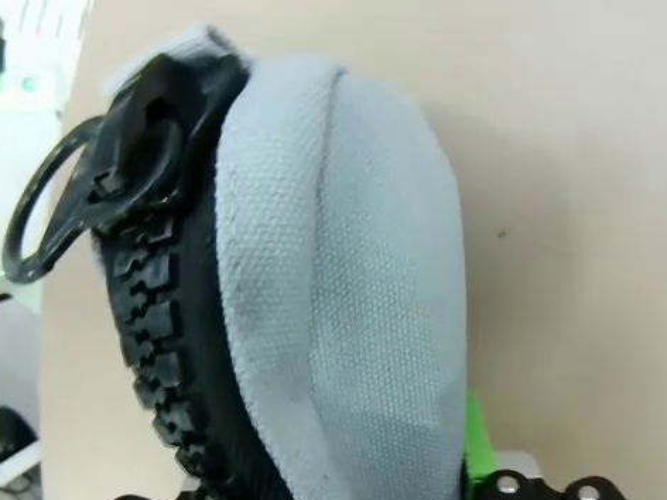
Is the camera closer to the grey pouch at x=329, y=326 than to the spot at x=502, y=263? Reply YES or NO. YES.
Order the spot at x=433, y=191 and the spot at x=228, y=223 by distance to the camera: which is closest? In the depth comparison of the spot at x=433, y=191 and the spot at x=228, y=223, the closer one is the spot at x=228, y=223.
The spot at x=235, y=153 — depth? The spot at x=235, y=153 is at a depth of 82 mm.
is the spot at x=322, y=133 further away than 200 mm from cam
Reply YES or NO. NO.
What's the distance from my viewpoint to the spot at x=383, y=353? In this image, the depth of the spot at x=383, y=353 is roughly 97 mm.
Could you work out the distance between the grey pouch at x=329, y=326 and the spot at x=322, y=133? The vector from the grey pouch at x=329, y=326 to the spot at x=322, y=133 has a length of 35 mm.
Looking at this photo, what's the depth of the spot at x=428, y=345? The distance between the lens and the spot at x=428, y=345 is 101 mm.
